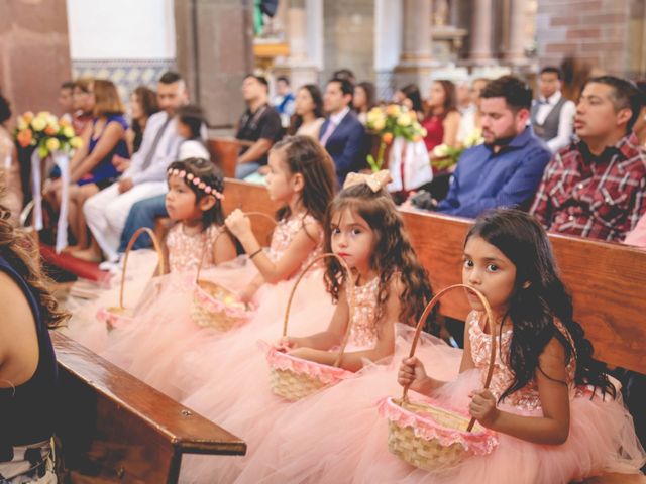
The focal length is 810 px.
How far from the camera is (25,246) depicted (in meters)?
2.13

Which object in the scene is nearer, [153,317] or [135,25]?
[153,317]

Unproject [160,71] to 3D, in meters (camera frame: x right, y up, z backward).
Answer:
(-1.62, 1.71, -8.08)

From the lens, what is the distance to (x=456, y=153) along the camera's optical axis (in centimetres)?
670

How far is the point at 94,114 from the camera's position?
271 inches

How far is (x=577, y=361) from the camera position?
2279 mm

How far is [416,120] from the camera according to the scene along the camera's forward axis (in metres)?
7.91

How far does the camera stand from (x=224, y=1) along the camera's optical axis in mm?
7883

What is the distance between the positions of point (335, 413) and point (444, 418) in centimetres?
37

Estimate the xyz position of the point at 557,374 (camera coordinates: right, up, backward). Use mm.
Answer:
(629, -356, -2160)

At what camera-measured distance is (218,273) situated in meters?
3.80

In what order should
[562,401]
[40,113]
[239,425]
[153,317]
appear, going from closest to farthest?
[562,401] → [239,425] → [153,317] → [40,113]

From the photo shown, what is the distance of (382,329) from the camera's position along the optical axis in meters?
2.84

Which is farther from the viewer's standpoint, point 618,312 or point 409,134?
point 409,134

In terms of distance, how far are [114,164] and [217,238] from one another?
3427mm

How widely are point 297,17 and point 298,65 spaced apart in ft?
2.98

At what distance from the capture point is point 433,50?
19172 millimetres

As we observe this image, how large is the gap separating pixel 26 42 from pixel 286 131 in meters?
2.82

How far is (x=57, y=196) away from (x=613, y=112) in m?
4.62

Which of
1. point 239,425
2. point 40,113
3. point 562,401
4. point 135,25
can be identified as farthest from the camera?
point 135,25

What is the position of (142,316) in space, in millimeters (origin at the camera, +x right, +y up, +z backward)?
(-817, -336, -3656)

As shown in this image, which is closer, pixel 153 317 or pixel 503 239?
pixel 503 239

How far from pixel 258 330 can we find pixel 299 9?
1288 centimetres
